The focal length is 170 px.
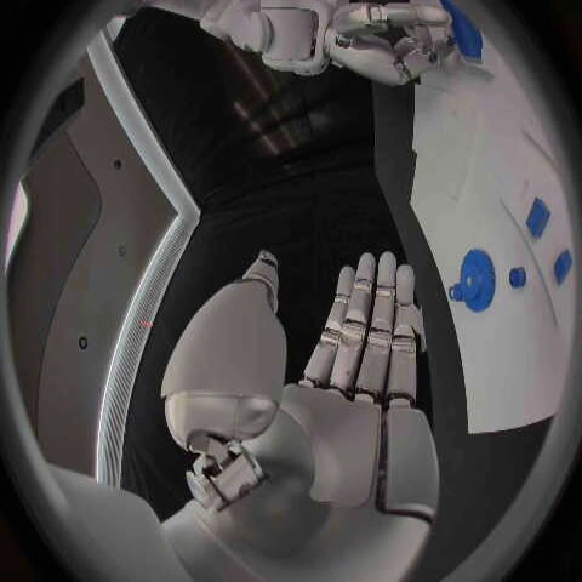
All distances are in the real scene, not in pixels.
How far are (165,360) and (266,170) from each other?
1564 mm

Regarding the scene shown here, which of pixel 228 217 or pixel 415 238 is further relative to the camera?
pixel 228 217

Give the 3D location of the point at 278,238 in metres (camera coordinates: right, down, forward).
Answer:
(-0.095, -0.276, 1.043)

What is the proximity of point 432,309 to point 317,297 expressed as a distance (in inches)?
21.11

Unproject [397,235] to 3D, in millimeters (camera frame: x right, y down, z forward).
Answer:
(524, -225, 719)

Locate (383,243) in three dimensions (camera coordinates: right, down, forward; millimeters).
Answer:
(458, -197, 749)

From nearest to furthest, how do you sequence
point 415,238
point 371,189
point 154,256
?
point 415,238 → point 371,189 → point 154,256

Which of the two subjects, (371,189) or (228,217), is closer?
(371,189)

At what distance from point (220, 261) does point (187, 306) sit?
39.8 centimetres

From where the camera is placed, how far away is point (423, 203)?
0.259 meters

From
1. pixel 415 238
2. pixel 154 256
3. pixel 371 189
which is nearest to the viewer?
pixel 415 238

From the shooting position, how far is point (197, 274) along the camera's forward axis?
1266mm

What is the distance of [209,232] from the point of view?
1.473 meters

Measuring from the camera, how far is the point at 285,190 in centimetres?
123.6

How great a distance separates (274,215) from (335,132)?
27.89 inches

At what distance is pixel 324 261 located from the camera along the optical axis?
844 millimetres

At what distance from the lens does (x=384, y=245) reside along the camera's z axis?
0.740 m

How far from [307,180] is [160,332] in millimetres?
1646

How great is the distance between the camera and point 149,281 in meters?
1.256

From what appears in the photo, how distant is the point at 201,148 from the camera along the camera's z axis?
1.230 meters

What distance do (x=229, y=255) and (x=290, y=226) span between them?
490 mm

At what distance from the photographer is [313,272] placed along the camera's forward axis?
84.4cm

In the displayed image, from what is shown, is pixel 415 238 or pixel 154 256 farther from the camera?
pixel 154 256
